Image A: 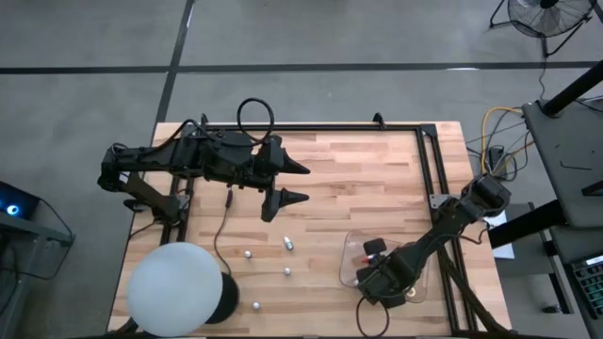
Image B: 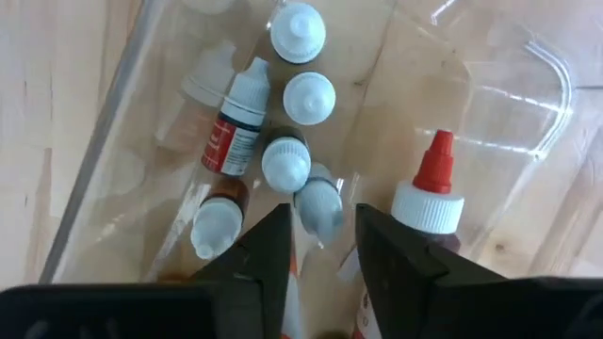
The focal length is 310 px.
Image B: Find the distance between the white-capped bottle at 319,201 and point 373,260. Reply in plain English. The estimated distance from point 373,260 to the white-capped bottle at 319,201 is 2.8 cm.
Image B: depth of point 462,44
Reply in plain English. The camera sees point 462,44 at a depth of 13.5 cm.
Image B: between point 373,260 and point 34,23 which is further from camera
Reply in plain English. Between point 373,260 and point 34,23, the more distant from the lens is point 34,23.
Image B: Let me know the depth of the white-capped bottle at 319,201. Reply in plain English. The white-capped bottle at 319,201 is at a depth of 10.9 cm.
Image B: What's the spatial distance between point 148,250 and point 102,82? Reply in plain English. The estimated distance from point 102,82 to point 148,250 is 8.3 cm.
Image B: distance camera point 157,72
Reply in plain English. The estimated depth of point 157,72 from the camera is 13.1 cm.
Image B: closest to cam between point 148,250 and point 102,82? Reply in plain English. Looking at point 148,250 and point 102,82, the camera sits closer to point 102,82.
